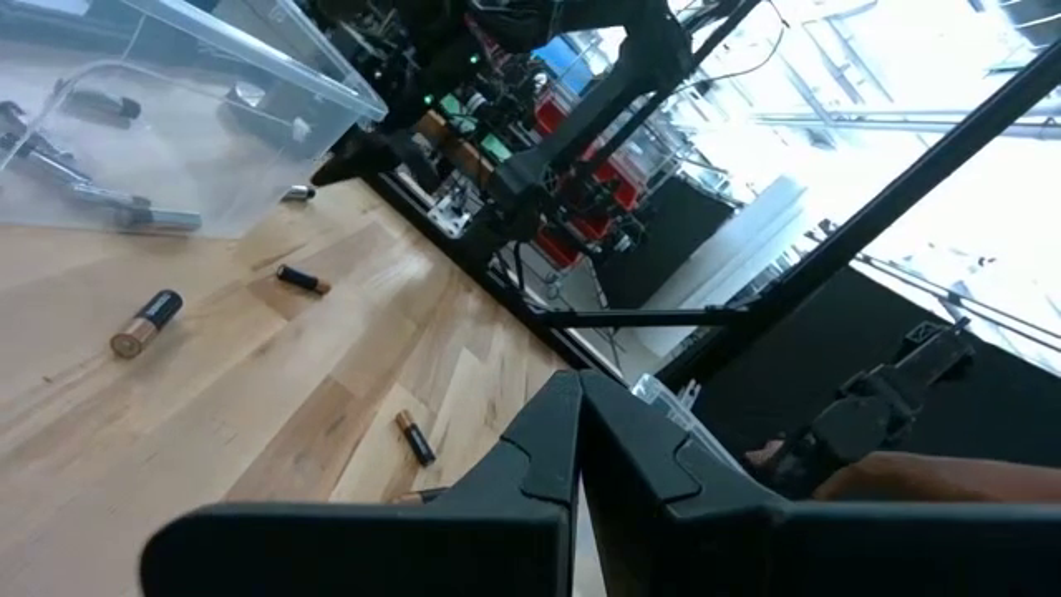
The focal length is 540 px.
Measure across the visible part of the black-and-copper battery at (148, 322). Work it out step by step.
Actual size ≈ 4.7 cm
Opposite edges: (117, 354), (177, 294)
Size in the image = sqrt((177 - 117)^2 + (354 - 294)^2) = 85 px
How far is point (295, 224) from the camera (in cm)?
50.7
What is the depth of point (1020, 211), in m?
3.52
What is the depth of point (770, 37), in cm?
454.1
